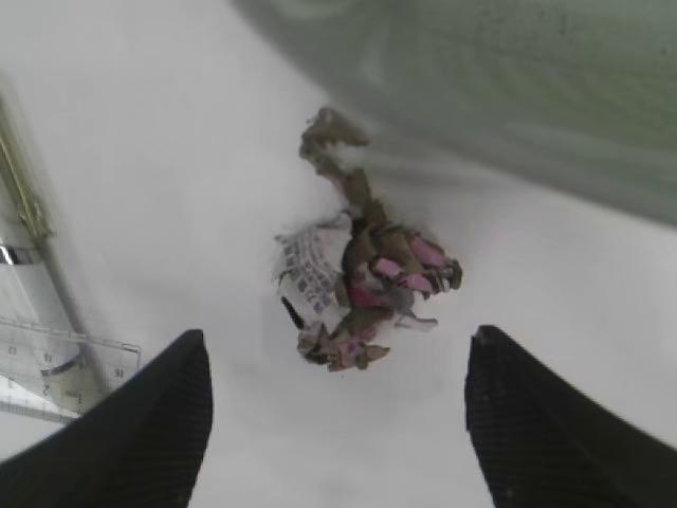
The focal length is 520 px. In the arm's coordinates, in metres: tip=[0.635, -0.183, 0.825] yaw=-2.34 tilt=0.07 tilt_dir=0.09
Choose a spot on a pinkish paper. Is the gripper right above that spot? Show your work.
Pinkish paper: at (365, 279)
Spot straight below the gripper: (336, 322)
Gap right in the image ≈ 0.007 m
Gap up in the image ≈ 0.008 m
Image right, in the arm's axes = (cos(yaw), sin(yaw)) = (cos(-2.34), sin(-2.34)) = (-0.696, -0.718)
Image up, in the arm's axes = (-sin(yaw), cos(yaw)) = (0.718, -0.696)
Move = gap right × image right + gap up × image up = 0.007 × (-0.696, -0.718) + 0.008 × (0.718, -0.696) = (0.001, -0.011) m
New position = tip + move = (0.635, -0.183) + (0.001, -0.011) = (0.636, -0.194) m
Distance to move = √(0.001² + (-0.011)²) = 0.011 m
Lined up (within 0.02 m)? 0.011 < 0.02, so yes
